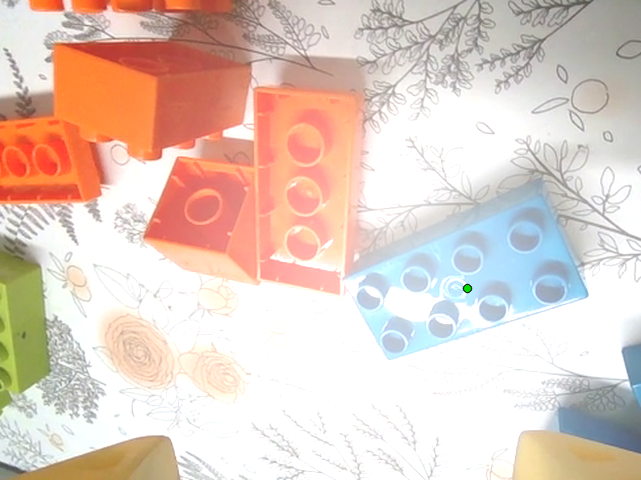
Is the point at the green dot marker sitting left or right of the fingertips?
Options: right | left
right
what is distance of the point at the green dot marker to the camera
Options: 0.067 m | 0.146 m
0.146 m
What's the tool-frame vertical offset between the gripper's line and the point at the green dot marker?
Up: 0.003 m.
